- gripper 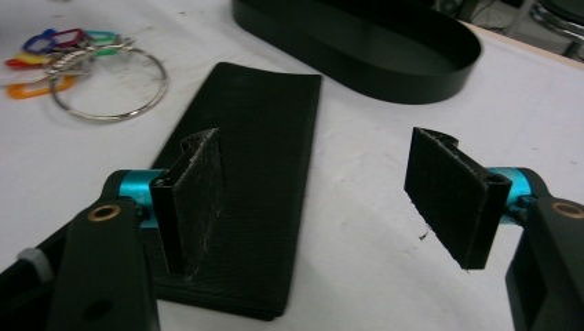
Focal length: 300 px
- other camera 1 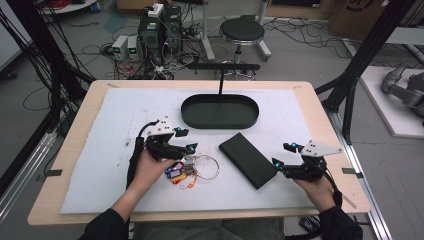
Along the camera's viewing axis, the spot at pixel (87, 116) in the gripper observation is 222 millimetres out.
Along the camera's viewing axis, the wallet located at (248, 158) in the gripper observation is 194 millimetres out.
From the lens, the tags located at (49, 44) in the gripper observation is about 271 millimetres away.
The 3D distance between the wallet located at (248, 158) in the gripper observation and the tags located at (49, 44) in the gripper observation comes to 235 millimetres.
